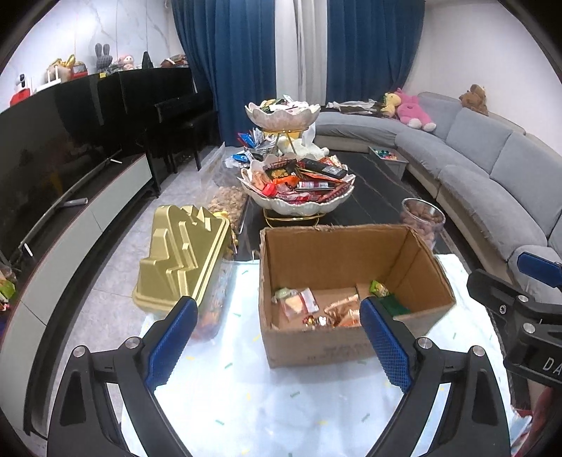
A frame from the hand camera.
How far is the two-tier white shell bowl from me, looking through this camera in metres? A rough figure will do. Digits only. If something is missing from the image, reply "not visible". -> 0.42
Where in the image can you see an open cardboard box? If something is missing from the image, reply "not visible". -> (333, 346)
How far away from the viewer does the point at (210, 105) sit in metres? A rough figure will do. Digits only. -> 2.05
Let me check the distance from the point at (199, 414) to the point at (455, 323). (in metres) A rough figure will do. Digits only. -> 0.48
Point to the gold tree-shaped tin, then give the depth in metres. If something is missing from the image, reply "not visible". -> (182, 259), 0.28 m
